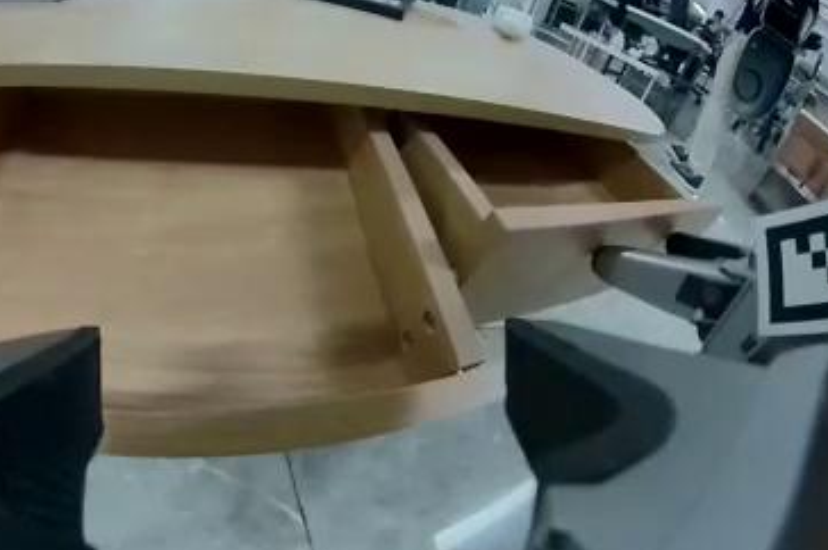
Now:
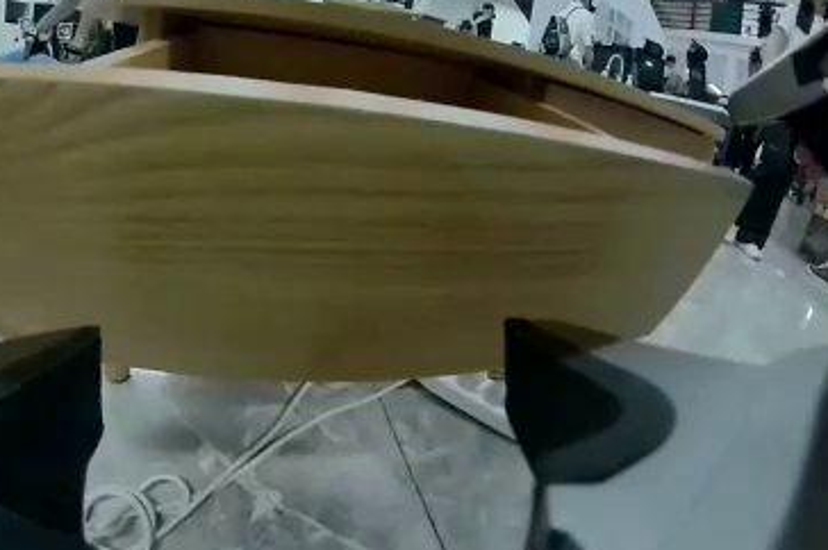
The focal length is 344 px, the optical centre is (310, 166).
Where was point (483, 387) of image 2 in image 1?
hidden
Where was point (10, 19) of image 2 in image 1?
out of view
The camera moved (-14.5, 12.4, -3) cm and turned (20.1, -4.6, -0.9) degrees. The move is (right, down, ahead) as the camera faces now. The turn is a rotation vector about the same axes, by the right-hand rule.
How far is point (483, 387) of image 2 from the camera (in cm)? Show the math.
In image 1: hidden, so can't triangulate
Depth ≈ 40.9 cm
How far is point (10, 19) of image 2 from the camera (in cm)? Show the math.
In image 1: out of view, so can't triangulate
Depth ≈ 165.9 cm
